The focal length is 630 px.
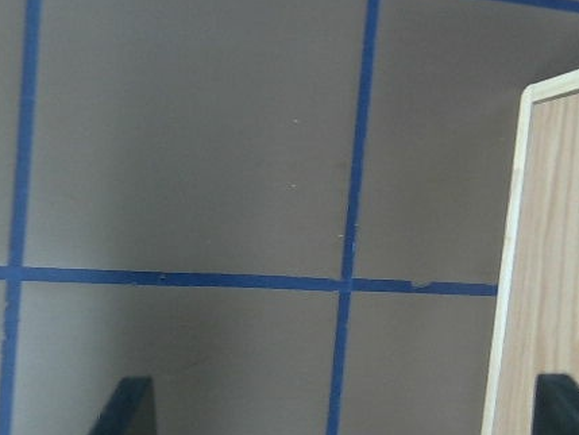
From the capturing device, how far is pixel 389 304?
48.6cm

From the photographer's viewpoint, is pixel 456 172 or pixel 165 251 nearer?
pixel 165 251

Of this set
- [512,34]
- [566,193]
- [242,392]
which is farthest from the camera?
[512,34]

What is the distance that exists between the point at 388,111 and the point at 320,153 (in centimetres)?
6.2

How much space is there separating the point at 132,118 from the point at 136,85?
23 millimetres

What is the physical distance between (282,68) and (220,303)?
0.18 metres

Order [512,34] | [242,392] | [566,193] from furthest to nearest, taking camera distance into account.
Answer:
[512,34]
[242,392]
[566,193]

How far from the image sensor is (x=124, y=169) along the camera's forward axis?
445 mm

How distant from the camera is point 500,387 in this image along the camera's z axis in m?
0.49

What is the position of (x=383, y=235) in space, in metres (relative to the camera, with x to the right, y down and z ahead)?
(0.072, 0.014, 0.483)

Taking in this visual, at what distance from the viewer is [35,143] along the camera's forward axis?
0.43 meters

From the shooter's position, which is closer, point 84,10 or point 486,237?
point 84,10

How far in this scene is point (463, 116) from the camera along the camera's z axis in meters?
0.49

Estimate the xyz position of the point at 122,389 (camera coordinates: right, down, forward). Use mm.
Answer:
(-36, 37, 136)

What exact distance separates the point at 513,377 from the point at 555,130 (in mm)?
186

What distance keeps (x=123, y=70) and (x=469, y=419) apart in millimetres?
376

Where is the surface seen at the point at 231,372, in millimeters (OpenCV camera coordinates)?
(-43, 114, 463)

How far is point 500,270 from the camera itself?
19.82 inches

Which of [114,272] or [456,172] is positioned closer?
[114,272]

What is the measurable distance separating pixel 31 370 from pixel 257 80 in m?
0.26

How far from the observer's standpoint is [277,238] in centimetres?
46.7

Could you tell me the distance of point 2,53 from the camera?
42.7cm

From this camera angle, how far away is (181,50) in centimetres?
45.1
